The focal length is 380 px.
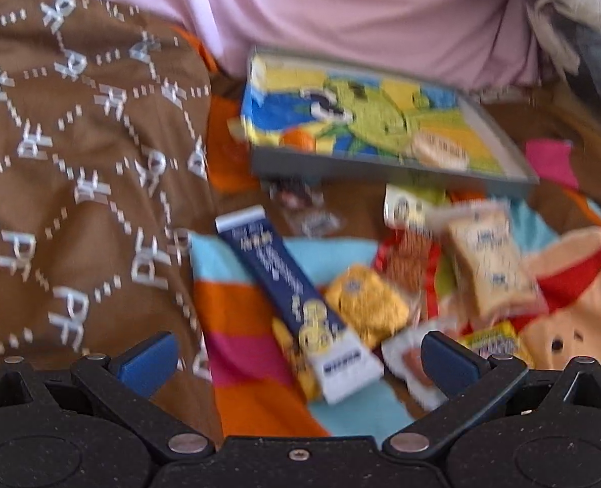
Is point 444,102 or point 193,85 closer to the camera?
point 193,85

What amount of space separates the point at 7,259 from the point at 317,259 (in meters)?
0.237

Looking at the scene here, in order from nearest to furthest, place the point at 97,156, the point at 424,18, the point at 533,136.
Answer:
1. the point at 97,156
2. the point at 533,136
3. the point at 424,18

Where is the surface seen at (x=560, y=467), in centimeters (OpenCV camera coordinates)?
(4.2, 3.6, 4.2)

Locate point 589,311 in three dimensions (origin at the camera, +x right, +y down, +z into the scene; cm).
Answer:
(29.9, 7.0, 30.4)

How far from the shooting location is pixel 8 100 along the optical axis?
0.219 meters

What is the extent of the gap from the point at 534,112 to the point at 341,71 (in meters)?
0.319

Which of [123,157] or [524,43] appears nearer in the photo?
[123,157]

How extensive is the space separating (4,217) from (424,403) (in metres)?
0.318

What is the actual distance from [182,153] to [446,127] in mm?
376

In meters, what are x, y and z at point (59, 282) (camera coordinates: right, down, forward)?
(-0.139, 0.022, 0.187)

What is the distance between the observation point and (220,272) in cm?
28.0

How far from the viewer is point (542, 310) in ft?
1.045

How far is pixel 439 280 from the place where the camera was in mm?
344

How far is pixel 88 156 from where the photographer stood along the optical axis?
246 mm

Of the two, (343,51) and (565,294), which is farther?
(343,51)

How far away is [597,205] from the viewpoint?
42.5 centimetres

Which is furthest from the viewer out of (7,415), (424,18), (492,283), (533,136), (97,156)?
(424,18)

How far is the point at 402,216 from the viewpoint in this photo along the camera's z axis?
35.5 centimetres

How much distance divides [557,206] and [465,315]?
0.716 feet

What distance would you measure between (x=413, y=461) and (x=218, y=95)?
44.3 cm

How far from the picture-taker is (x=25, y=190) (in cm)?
21.5

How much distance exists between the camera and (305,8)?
466 millimetres
